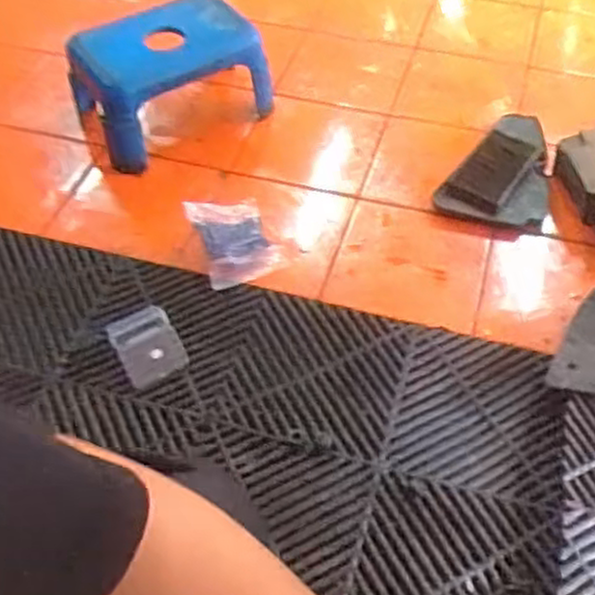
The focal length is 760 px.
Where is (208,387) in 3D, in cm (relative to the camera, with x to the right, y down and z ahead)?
(-10.5, 10.6, 90.1)

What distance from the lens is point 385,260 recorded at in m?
1.022

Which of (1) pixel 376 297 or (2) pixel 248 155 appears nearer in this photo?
(1) pixel 376 297

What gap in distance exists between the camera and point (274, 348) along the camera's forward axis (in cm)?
93.2

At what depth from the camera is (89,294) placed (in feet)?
3.309

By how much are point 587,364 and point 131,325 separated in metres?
0.547

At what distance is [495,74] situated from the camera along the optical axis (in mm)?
1279

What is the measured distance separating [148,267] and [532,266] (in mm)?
515

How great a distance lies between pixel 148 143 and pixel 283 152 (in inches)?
8.35

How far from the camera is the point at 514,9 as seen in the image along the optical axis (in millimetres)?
1403

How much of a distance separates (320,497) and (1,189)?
70.3 centimetres

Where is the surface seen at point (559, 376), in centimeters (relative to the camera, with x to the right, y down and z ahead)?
(30.5, 9.2, 87.1)

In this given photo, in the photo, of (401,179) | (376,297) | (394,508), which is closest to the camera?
(394,508)

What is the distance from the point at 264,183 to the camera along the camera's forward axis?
1.124 m

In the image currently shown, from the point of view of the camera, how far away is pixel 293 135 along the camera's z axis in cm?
119.9

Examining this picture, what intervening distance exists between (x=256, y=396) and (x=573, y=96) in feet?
2.527

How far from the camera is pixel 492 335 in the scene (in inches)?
37.22

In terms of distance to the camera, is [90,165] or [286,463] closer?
[286,463]

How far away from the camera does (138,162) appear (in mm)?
1181

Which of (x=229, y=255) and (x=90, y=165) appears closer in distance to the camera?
(x=229, y=255)

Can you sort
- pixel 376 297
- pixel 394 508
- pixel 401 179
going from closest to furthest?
pixel 394 508 < pixel 376 297 < pixel 401 179

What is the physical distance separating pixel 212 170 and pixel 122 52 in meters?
0.213

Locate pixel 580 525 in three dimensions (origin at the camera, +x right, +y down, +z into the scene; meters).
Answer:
(0.289, 0.234, 0.772)
